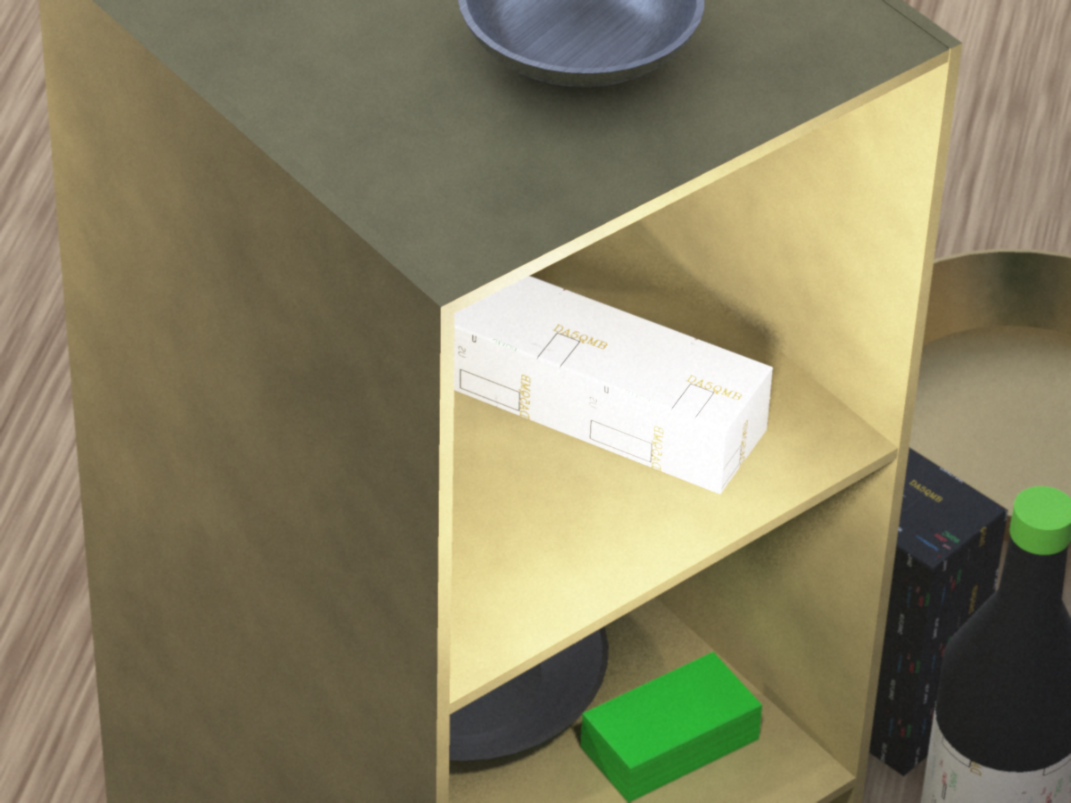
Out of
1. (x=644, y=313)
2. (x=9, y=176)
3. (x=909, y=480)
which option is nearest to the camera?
(x=644, y=313)

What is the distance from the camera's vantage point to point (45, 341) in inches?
90.13

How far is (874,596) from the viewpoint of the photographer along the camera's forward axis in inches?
65.62

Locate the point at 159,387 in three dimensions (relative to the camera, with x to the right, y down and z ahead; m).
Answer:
(-0.160, -0.006, 1.567)

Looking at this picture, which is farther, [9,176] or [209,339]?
[9,176]

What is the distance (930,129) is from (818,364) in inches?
6.76

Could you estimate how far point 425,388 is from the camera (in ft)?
4.487

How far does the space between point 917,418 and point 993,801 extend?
1.402ft

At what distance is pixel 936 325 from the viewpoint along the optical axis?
230.4 cm

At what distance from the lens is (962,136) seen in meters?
2.458

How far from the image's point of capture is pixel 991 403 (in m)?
2.264

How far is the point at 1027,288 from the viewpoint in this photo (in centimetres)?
231.1

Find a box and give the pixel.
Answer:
(613, 380)

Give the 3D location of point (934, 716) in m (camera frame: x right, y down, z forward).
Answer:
(0.204, 0.161, 1.883)

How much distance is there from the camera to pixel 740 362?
62.17 inches

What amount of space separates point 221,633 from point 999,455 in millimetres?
738

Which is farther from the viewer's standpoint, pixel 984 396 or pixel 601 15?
pixel 984 396

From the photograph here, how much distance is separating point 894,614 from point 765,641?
0.229 meters
